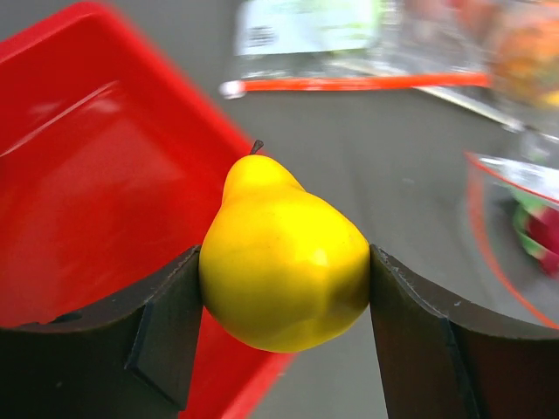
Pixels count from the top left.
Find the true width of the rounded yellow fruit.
Around 6.7cm.
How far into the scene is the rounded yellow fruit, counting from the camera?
Around 11.8cm.
